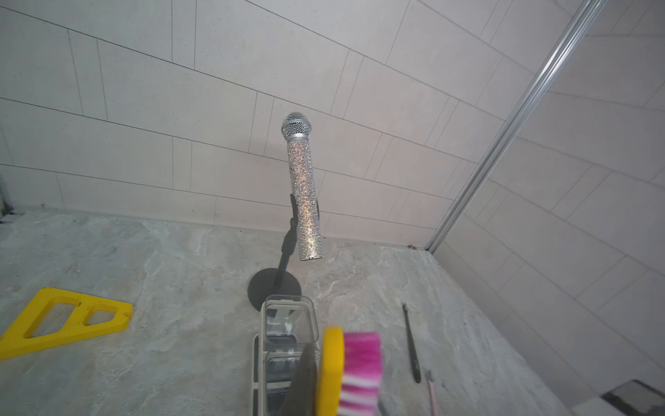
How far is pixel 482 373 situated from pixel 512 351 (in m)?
0.161

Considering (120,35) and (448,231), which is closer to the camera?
(120,35)

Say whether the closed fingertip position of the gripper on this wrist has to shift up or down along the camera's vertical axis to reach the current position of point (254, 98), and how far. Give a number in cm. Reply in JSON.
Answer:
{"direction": "up", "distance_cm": 28.8}

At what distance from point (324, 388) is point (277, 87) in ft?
1.753

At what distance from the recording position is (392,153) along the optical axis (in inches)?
25.65

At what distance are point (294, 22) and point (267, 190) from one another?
33.9 centimetres

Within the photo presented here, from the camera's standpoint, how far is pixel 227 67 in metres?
0.453

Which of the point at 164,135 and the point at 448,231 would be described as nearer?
the point at 164,135

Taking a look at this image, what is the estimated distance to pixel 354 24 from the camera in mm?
469

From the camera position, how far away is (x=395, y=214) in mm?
775

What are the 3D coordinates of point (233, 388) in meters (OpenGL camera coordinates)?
(-0.128, -0.229, -0.334)

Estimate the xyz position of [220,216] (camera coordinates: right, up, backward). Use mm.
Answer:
(-271, 5, -613)

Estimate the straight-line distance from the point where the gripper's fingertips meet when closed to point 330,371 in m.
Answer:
0.032

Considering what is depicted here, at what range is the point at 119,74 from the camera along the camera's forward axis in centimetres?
41.8

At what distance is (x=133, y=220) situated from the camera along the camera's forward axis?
20.81 inches

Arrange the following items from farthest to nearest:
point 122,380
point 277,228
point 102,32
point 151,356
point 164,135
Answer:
point 277,228
point 164,135
point 102,32
point 151,356
point 122,380

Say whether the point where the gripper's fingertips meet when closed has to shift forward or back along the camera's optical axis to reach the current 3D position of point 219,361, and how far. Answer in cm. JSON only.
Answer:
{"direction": "forward", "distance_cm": 26.0}

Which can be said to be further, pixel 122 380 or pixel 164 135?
pixel 164 135

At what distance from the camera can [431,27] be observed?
0.508 metres

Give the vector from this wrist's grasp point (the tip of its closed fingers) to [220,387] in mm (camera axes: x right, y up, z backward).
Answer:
(-146, -174, -235)

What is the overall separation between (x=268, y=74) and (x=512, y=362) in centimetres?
82.0

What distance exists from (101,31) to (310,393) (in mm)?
587

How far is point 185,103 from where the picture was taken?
0.467 m

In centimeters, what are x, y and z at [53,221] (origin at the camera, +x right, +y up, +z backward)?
(-53.3, -0.4, -45.8)

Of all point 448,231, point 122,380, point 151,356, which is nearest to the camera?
point 122,380

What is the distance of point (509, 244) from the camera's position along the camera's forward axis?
0.673m

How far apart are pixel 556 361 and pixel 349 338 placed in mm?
784
